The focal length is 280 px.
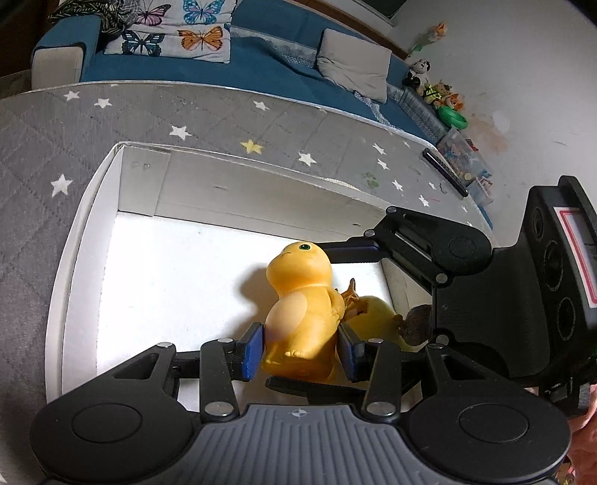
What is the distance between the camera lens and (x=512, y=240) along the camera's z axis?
1.68 metres

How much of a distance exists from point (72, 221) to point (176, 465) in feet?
0.66

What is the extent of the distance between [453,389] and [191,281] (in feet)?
0.56

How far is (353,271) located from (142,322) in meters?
0.19

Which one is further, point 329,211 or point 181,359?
point 329,211

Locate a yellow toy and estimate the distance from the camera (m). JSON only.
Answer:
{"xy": [376, 313], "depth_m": 0.179}

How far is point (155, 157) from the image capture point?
14.1 centimetres

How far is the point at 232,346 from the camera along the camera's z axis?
102mm

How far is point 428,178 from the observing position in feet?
1.73

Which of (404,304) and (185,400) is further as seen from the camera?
(404,304)

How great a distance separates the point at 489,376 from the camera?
6.4cm

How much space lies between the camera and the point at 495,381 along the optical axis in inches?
2.38

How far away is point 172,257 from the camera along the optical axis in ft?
0.60

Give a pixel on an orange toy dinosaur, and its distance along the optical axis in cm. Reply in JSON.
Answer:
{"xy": [302, 302], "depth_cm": 14.2}

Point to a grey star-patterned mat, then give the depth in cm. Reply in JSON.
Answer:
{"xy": [224, 112], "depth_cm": 30.0}

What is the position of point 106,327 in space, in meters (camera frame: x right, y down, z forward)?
(-0.121, 0.041, 0.137)

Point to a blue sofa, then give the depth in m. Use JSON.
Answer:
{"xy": [261, 56], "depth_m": 1.218}

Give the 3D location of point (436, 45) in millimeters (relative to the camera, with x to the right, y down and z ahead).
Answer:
(1208, -1943, 1694)

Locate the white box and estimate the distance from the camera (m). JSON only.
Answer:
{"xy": [86, 224], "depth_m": 0.099}

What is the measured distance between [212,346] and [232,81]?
119.3 cm

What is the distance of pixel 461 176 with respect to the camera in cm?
167.1

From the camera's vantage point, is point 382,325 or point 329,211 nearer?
point 382,325
